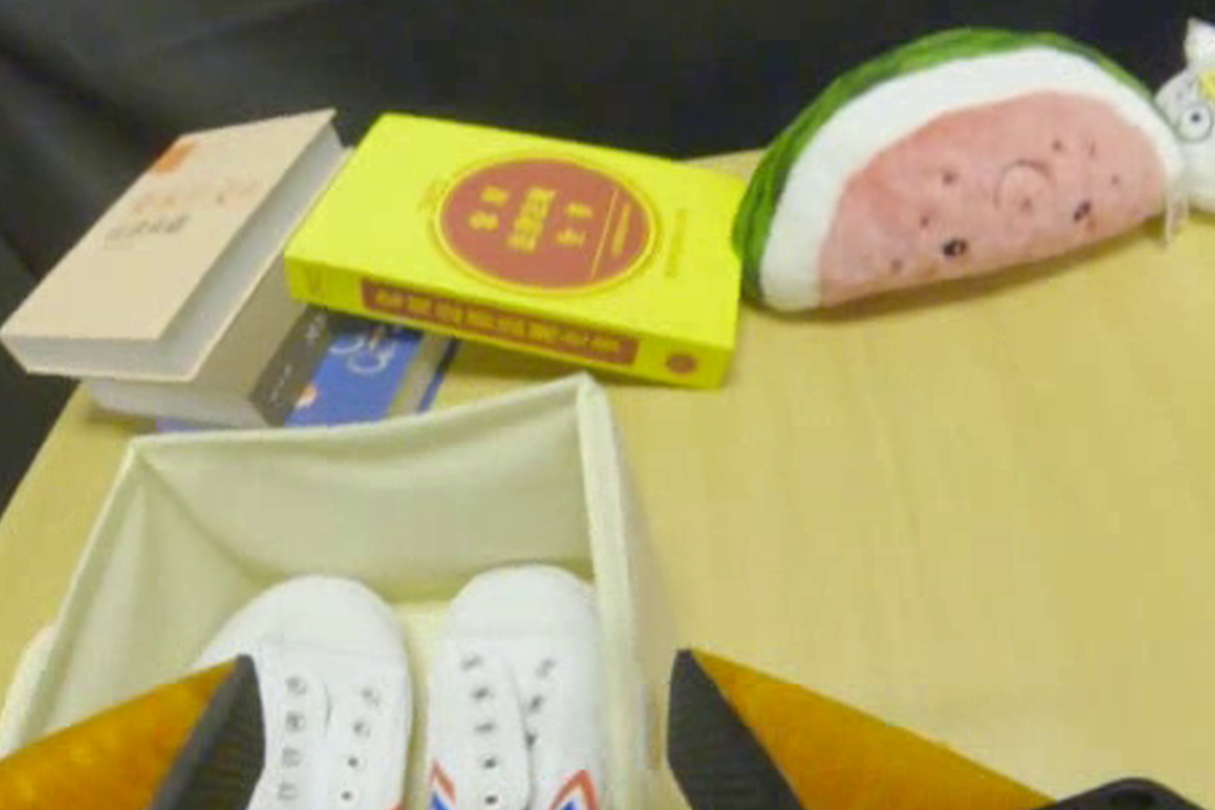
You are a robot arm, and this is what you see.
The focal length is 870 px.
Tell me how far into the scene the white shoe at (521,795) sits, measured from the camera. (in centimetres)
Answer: Depth: 25.6 centimetres.
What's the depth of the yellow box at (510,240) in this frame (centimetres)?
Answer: Somewhere near 51.9 centimetres.
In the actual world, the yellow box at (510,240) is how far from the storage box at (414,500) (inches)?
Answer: Around 9.1 inches.
